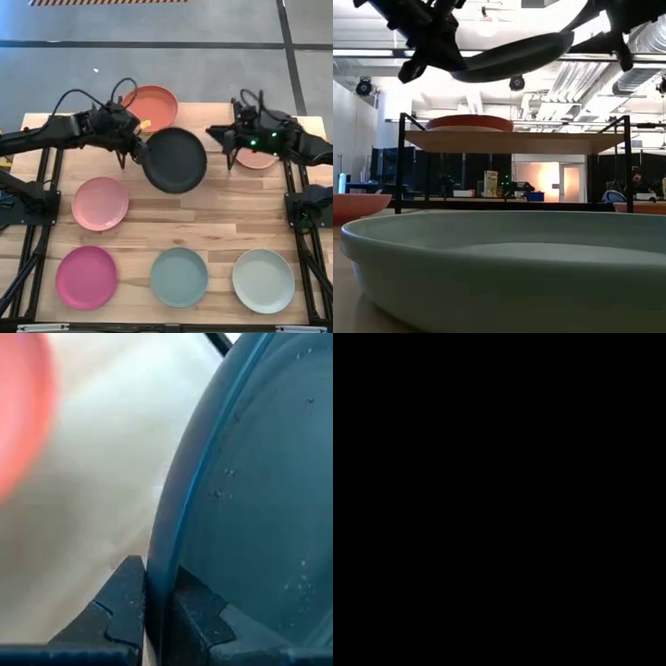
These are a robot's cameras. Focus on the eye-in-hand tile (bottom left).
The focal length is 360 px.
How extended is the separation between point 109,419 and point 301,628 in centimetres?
17.6

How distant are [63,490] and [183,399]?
14.5 cm

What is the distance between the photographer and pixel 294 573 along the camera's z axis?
6.38 inches

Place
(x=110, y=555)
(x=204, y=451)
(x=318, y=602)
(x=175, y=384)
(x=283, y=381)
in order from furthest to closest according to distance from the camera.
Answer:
(x=175, y=384) > (x=110, y=555) > (x=318, y=602) > (x=283, y=381) > (x=204, y=451)

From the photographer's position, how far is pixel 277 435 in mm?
132

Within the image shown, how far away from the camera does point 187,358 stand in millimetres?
334

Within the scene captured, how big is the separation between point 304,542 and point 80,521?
12.2 centimetres

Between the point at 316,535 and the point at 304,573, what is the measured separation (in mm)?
18

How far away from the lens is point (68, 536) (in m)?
0.20

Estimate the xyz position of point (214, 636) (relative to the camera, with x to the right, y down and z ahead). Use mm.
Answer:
(8, 24, 62)

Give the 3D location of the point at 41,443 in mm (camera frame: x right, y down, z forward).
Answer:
(-78, -35, 217)

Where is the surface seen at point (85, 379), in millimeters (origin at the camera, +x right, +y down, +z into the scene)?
(-58, -86, 256)

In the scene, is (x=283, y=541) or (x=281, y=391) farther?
(x=283, y=541)

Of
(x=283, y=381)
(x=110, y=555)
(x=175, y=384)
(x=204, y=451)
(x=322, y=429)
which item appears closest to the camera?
(x=204, y=451)

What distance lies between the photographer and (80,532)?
0.691ft

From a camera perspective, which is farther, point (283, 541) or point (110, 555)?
point (110, 555)

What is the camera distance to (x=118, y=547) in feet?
0.73

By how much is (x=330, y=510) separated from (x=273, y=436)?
0.185ft

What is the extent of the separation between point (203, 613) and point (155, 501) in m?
0.18

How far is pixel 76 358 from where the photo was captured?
0.26 meters

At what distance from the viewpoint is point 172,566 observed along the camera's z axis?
0.08 metres

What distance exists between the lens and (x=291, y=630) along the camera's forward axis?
0.17m

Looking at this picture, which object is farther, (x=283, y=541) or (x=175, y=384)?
(x=175, y=384)
